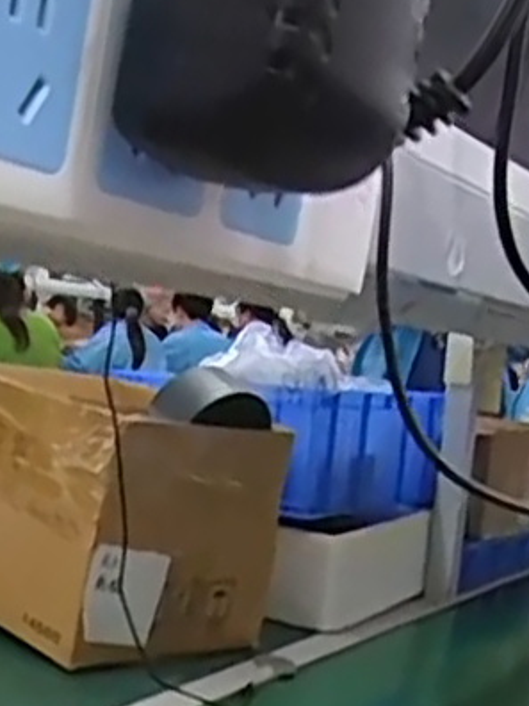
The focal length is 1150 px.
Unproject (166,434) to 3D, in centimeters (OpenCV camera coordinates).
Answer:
(-10.2, 8.4, 118.6)

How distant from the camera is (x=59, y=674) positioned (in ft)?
3.740

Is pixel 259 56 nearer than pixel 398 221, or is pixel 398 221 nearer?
pixel 259 56

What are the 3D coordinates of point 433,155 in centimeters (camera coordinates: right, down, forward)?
(6.1, -7.1, 41.7)

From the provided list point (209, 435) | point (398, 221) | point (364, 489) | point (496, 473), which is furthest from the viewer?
point (496, 473)

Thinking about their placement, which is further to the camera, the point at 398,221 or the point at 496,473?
the point at 496,473

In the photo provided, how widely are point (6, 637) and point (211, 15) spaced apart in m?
1.148

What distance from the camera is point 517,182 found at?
496 mm

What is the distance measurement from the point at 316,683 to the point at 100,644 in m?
0.338

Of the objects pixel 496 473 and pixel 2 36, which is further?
pixel 496 473

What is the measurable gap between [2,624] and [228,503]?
0.280m

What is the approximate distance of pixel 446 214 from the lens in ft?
1.397

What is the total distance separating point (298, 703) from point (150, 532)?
310mm

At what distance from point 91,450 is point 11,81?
1.028m

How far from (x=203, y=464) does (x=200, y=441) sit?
0.029 metres

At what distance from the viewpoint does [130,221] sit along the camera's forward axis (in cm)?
20.3

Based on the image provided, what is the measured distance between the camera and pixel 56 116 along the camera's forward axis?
18.0cm

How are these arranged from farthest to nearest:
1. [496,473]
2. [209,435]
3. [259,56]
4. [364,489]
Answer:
[496,473] > [364,489] > [209,435] > [259,56]

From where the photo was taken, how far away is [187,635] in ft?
4.095

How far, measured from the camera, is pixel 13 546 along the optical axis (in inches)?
48.79

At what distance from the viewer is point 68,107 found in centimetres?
18.2

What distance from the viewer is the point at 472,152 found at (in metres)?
0.444

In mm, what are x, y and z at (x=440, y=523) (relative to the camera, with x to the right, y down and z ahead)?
(268, 260, 1774)
